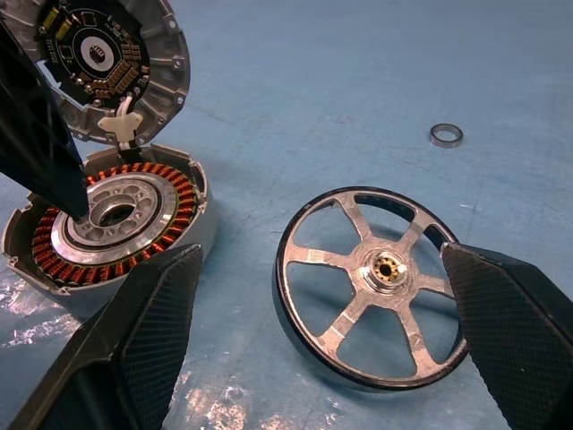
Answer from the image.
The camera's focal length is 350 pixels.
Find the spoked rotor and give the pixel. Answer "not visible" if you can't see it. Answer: 372,287
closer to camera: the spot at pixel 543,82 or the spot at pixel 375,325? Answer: spot at pixel 375,325
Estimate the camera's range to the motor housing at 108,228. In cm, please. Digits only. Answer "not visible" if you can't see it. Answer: 17
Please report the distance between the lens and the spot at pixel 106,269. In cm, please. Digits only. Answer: 16
